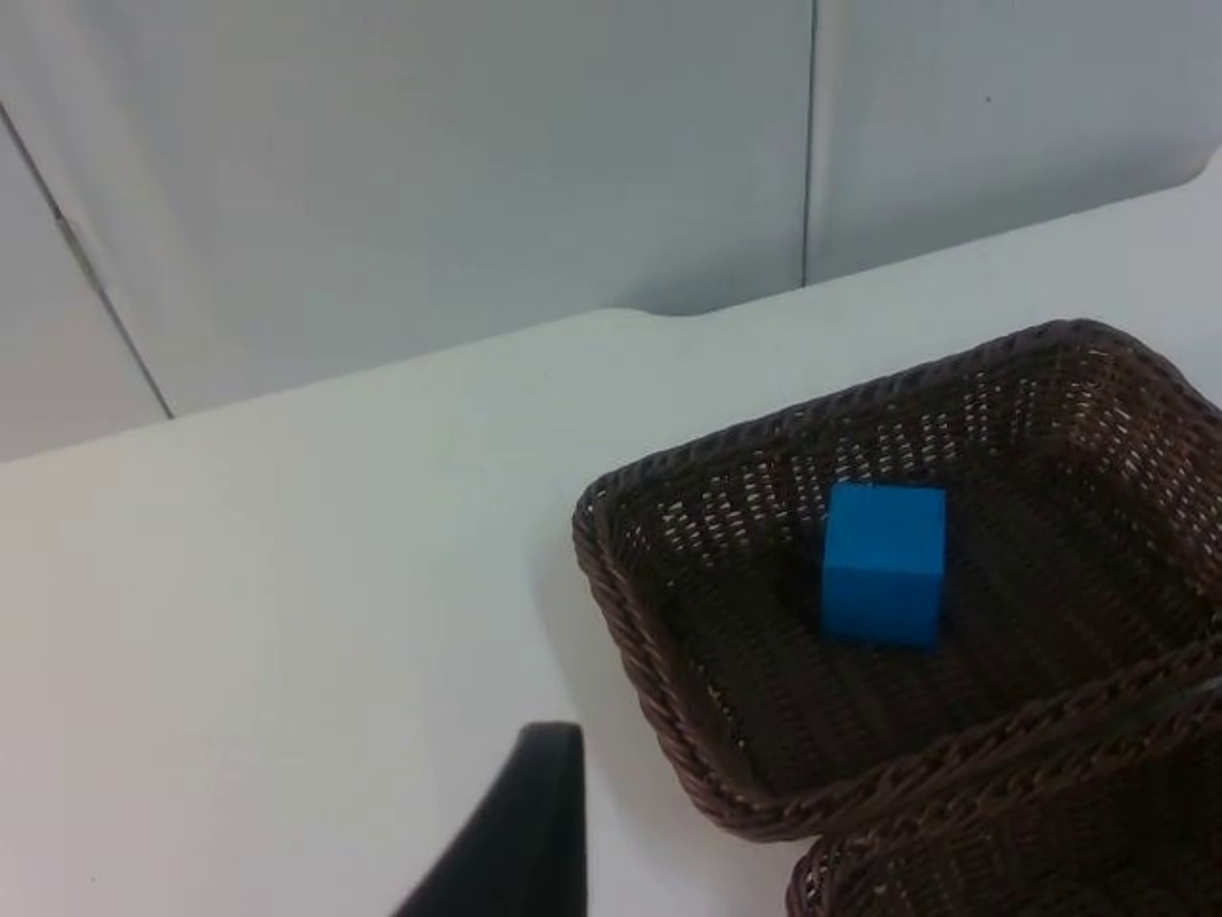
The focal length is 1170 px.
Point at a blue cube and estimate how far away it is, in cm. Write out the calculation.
Position in the image: (884, 553)
Edges: (879, 640), (888, 486)
Size in the image = sqrt((888 - 879)**2 + (640 - 486)**2) = 154 px
Physical size ~ 6.8 cm
Depth = focal length * physical size / size in the image = 1170 * 6.8 / 154 = 51.7 cm
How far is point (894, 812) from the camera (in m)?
0.426
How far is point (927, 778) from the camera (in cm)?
42.6
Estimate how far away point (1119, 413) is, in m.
0.565
